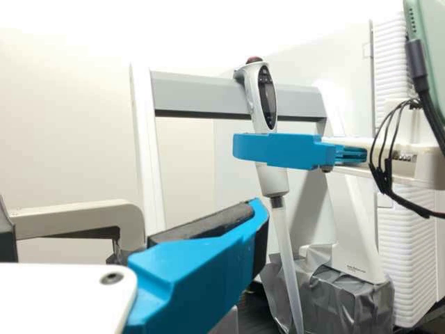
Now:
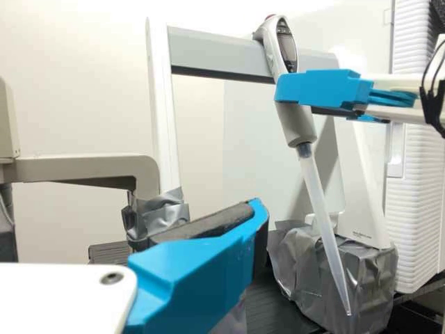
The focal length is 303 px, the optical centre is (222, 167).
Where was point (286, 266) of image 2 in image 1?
[282, 302]
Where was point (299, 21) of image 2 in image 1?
[282, 55]
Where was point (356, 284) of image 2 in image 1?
[353, 323]
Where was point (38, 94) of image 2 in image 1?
[29, 130]
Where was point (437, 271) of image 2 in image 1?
[436, 299]
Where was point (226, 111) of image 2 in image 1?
[216, 142]
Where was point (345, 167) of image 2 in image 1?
[335, 199]
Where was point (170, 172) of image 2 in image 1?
[154, 219]
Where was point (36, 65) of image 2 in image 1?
[27, 102]
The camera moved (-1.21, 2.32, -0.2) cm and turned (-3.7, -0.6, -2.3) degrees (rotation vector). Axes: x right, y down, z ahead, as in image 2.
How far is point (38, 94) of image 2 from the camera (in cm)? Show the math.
In image 1: (29, 130)
Lens distortion: small
Without the rotation = (29, 130) rotated by (3.7, 0.6, 2.3) degrees = (33, 103)
Shift in y = 103 - 94 = 9 px, too small to triangulate
Estimated depth: about 80.9 cm
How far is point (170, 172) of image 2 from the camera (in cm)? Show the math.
In image 1: (154, 219)
Lens distortion: small
Without the rotation = (154, 219) rotated by (3.7, 0.6, 2.3) degrees = (156, 196)
Shift in y = 196 - 172 = 24 px
Pixels from centre = 196 - 167 = 29 px
Depth = (focal length * move down - pixels from centre * move ahead) / shift = (303 * 2.32 - 29 * (-0.2)) / 24 = (702.96 - (-5.8)) / 24 = 708.76 / 24 = 29.5 cm
